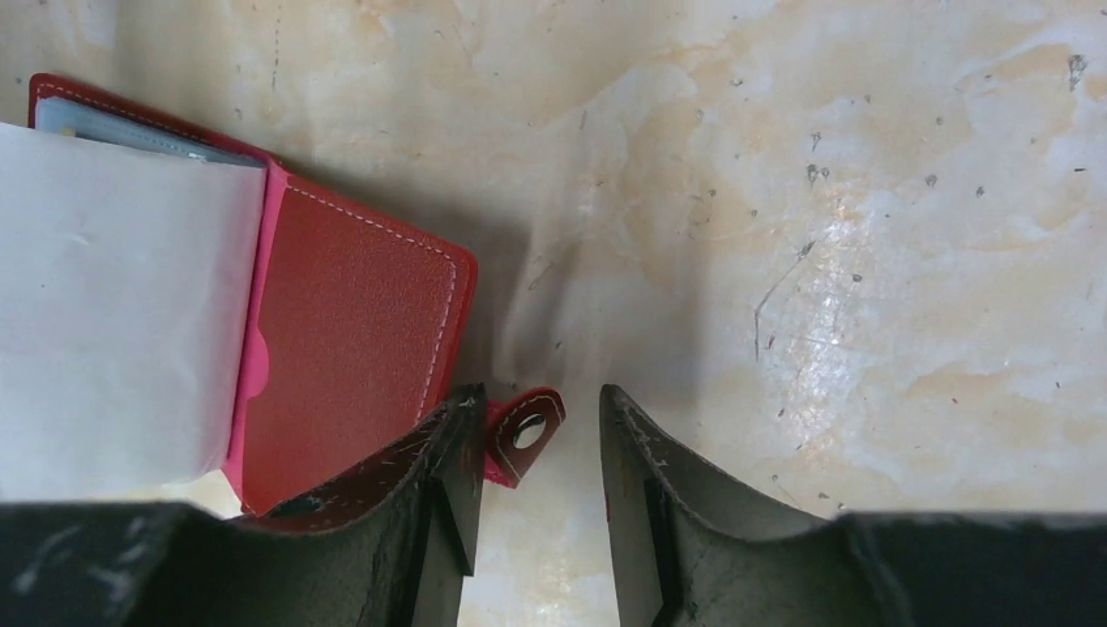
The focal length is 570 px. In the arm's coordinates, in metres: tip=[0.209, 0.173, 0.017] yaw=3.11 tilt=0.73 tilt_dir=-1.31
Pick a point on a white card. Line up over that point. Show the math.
White card: at (128, 222)
Where the gripper would land: (542, 390)
Gap right in the image ≈ -0.089 m
Gap up in the image ≈ 0.044 m
Image right, in the arm's axes = (cos(yaw), sin(yaw)) = (cos(3.11), sin(3.11)) = (-1.000, 0.032)
Image up, in the arm's axes = (-sin(yaw), cos(yaw)) = (-0.032, -1.000)
Move = gap right × image right + gap up × image up = -0.089 × (-1.000, 0.032) + 0.044 × (-0.032, -1.000) = (0.088, -0.047) m
Goal = tip + move = (0.209, 0.173) + (0.088, -0.047) = (0.297, 0.126) m
Distance to move = √(0.088² + (-0.047)²) = 0.100 m
Lined up before the move (within 0.02 m)? 0.100 ≥ 0.02, so no
